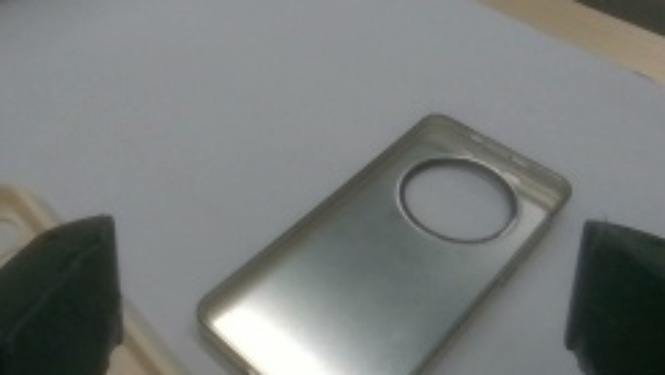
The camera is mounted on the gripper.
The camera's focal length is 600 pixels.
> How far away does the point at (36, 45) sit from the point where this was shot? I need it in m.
About 0.341 metres.
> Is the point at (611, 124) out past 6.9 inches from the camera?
Yes.
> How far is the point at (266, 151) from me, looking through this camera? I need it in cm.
About 29.6 centimetres.
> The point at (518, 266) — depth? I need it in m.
About 0.258 metres.
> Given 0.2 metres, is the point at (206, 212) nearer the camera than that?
No.
